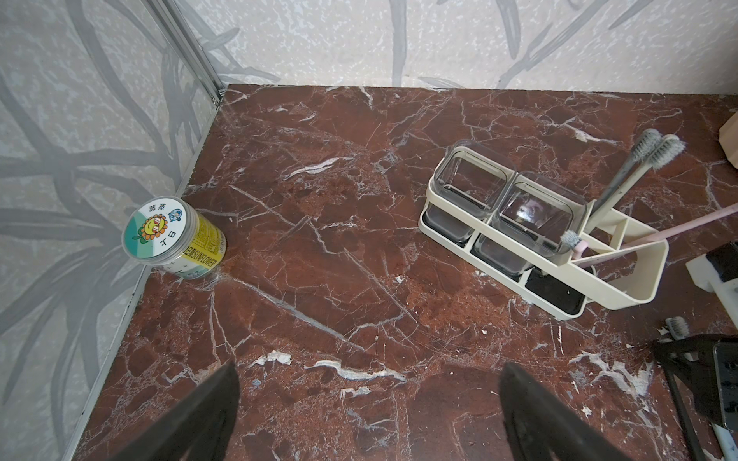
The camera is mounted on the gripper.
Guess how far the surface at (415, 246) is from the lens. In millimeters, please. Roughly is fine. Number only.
385
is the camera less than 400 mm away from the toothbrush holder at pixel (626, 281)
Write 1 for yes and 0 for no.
1
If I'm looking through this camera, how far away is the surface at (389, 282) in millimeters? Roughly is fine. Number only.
366
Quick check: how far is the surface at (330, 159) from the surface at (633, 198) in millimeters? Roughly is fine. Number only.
477
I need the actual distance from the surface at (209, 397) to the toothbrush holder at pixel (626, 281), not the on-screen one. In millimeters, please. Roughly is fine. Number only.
378
